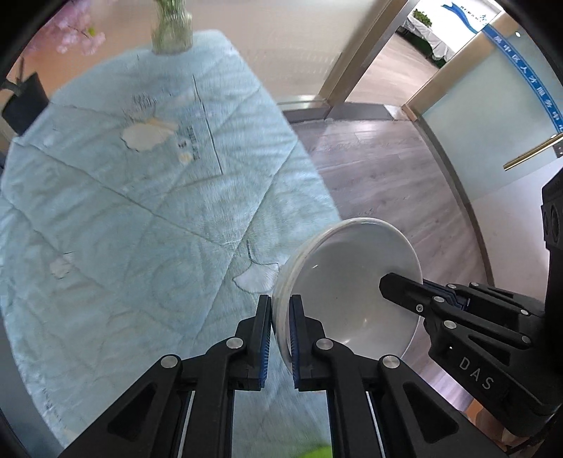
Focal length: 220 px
Q: How much further away from here is the spot at pixel column 342, row 214 than the spot at pixel column 277, row 365, in inches?
A: Estimated 26 in.
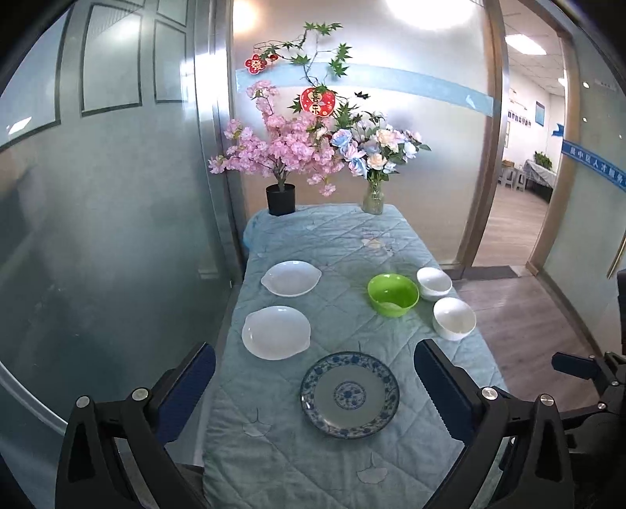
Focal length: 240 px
Q: How much further away from here is the spot at pixel column 235, row 159 than the spot at pixel column 148, row 107, in inches?
A: Estimated 11 in.
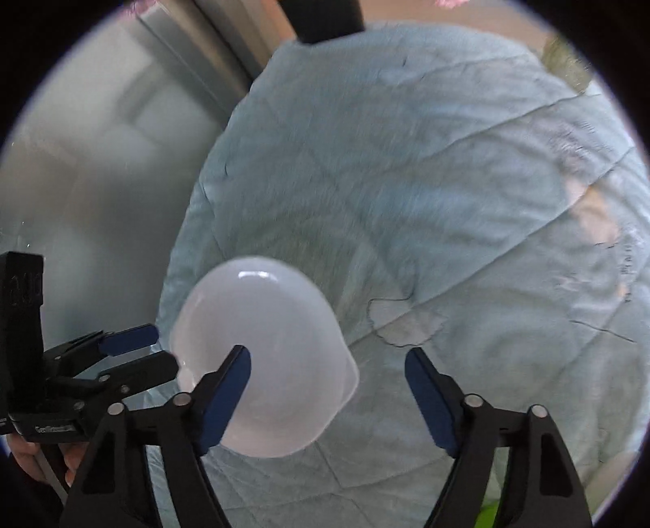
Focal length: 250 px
Q: How much further away from here is the spot at pixel column 186, row 147 than the spot at pixel column 178, row 111, in inches?
A: Estimated 4 in.
